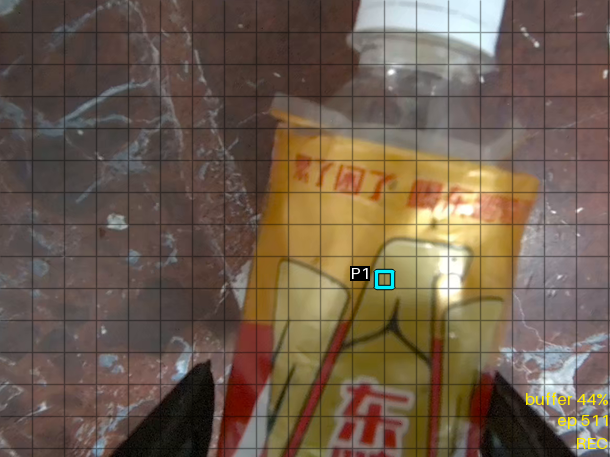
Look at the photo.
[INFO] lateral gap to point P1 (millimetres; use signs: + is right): 8
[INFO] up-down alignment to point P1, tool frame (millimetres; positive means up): 46
